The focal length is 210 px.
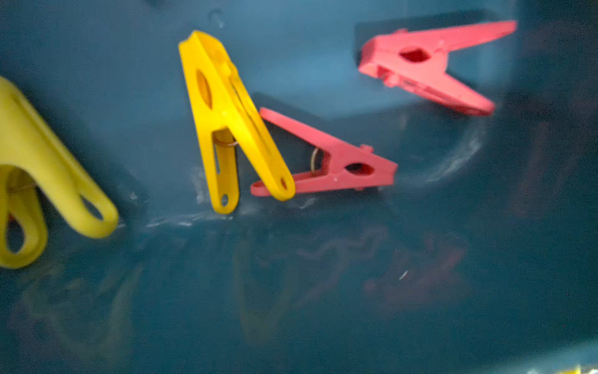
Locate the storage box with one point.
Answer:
[324, 291]

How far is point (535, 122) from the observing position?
0.251ft

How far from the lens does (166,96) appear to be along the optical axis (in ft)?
0.257

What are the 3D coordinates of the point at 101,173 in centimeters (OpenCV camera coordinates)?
(-7.4, -0.3, 8.1)

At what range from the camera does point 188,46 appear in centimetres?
6.5

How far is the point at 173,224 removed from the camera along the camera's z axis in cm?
8.6

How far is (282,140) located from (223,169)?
2.5 centimetres

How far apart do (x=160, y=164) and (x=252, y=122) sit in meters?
0.042

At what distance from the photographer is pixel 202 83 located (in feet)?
0.225

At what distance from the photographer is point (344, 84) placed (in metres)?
0.084

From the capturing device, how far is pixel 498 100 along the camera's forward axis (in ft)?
0.284

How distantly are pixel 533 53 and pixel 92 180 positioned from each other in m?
0.172

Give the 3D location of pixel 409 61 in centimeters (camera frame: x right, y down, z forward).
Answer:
(4.2, -4.1, 7.6)

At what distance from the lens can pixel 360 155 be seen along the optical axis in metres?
0.079

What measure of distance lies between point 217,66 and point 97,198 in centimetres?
6.2
